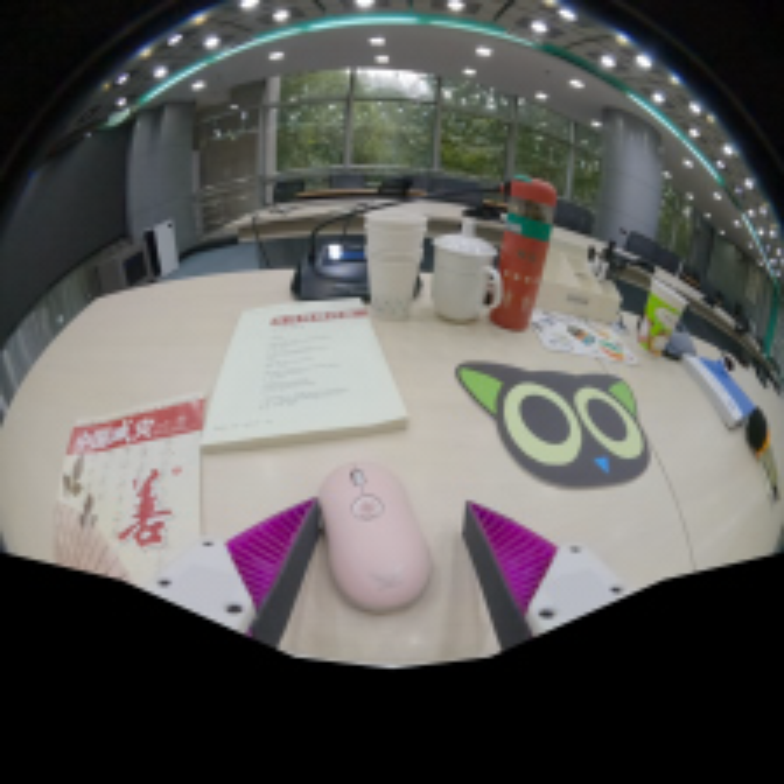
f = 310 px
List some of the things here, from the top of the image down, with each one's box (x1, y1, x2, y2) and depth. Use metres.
1. red bottle: [490, 175, 556, 332], 0.300 m
2. beige tissue box: [536, 245, 620, 322], 0.459 m
3. white paper cup: [368, 252, 420, 322], 0.368 m
4. white mug: [430, 259, 504, 322], 0.384 m
5. white paper booklet: [203, 298, 406, 452], 0.297 m
6. sticker sheet: [532, 312, 637, 364], 0.432 m
7. black cat face mousepad: [455, 364, 651, 490], 0.263 m
8. pink computer mouse: [318, 462, 430, 612], 0.142 m

